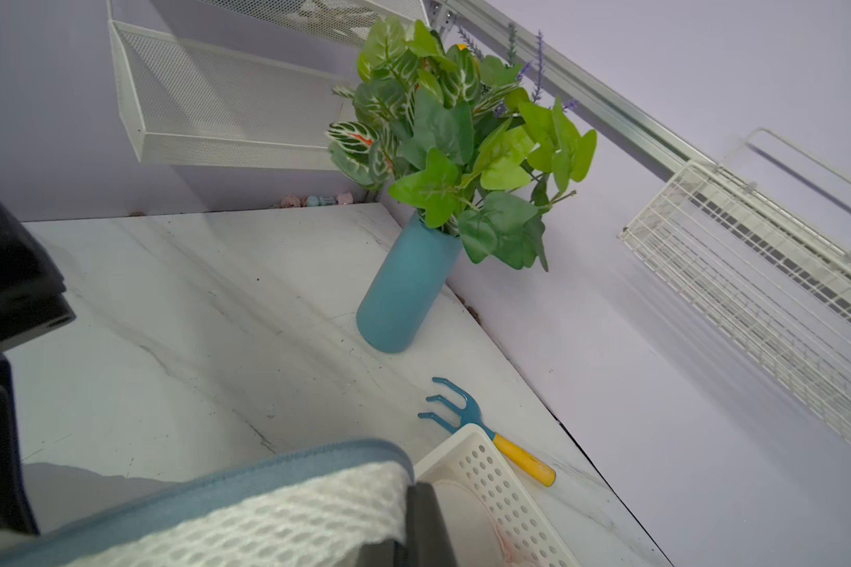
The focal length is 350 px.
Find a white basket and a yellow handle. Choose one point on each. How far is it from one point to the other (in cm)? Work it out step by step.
White basket: at (218, 107), depth ~ 49.3 cm
Yellow handle: at (531, 464), depth ~ 50.0 cm
Difference in the image plane ~ 64.8 cm
Depth difference = 50.0 - 49.3 = 0.7 cm
Distance = sqrt(difference in the image plane**2 + depth difference**2) = sqrt(64.8**2 + 0.7**2) = 64.8 cm
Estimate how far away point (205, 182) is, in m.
0.60
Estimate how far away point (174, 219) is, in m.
0.55
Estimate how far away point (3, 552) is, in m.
0.07
